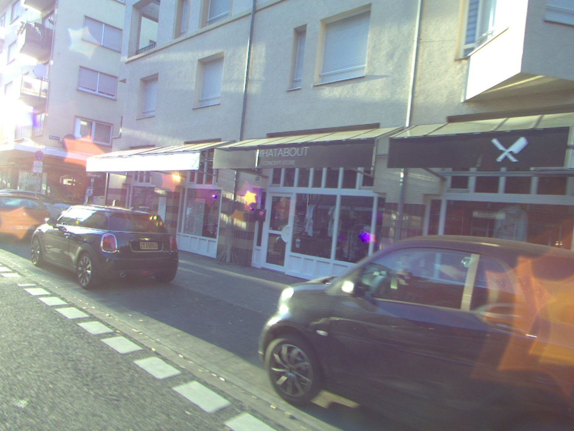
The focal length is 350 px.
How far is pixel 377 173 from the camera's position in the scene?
25.8 feet

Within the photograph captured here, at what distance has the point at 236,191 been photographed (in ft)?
34.7

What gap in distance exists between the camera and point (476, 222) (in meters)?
12.3

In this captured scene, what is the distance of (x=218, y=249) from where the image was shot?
1141 cm

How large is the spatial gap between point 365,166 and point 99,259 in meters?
4.93

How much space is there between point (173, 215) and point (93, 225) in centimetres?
588

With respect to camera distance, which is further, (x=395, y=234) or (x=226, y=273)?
(x=226, y=273)

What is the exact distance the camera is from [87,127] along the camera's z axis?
2347 centimetres

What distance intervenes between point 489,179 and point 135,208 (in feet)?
48.6

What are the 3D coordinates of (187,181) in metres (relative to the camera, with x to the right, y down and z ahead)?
(-3.56, -1.16, 12.75)

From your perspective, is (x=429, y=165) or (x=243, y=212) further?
(x=243, y=212)

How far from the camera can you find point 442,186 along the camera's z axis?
23.3 feet

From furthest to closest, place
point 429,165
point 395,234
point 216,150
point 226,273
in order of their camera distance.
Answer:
point 216,150 → point 226,273 → point 395,234 → point 429,165

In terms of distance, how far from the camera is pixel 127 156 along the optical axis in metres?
14.0

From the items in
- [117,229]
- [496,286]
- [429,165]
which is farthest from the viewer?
[117,229]

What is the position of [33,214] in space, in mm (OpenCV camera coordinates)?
(-7817, -31, 11009)

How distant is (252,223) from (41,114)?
20.4 m

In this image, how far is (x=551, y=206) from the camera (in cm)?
605

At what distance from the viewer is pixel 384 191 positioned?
7.74 m

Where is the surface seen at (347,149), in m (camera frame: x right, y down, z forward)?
(1.18, -1.23, 6.91)

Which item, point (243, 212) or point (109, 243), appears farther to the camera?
point (243, 212)

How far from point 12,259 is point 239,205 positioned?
5.87 m

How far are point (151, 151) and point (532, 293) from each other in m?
14.4
